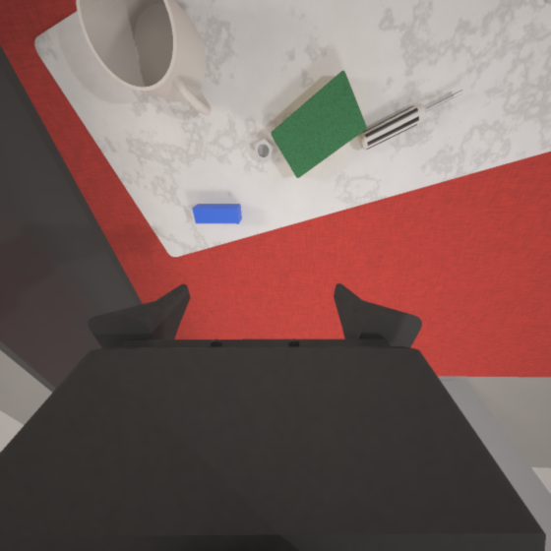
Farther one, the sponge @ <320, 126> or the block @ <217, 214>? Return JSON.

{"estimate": "block"}

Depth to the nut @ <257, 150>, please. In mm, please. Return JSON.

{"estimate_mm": 306}

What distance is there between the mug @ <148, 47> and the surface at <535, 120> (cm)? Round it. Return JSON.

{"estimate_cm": 51}

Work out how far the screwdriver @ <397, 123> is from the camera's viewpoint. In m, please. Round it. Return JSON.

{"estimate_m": 0.27}

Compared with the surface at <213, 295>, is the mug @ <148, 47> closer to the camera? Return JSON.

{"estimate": true}

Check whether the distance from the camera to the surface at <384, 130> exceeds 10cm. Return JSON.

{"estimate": true}

